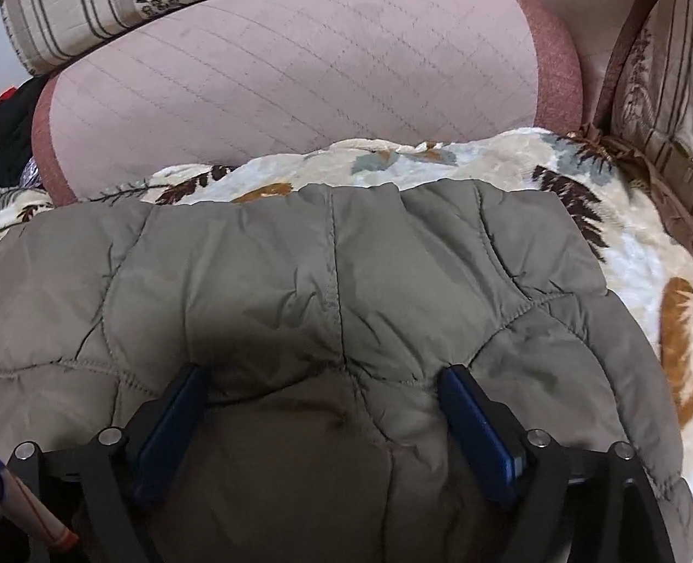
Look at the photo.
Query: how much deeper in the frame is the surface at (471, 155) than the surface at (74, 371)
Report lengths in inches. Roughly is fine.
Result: 8
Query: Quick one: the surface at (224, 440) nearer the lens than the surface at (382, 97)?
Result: yes
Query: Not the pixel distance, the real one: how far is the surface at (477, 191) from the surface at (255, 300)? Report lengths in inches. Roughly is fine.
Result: 5
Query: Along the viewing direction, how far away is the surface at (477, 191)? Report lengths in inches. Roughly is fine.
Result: 6
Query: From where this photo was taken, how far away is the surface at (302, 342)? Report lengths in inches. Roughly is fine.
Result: 5
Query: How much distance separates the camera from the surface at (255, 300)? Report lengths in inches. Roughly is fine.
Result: 5
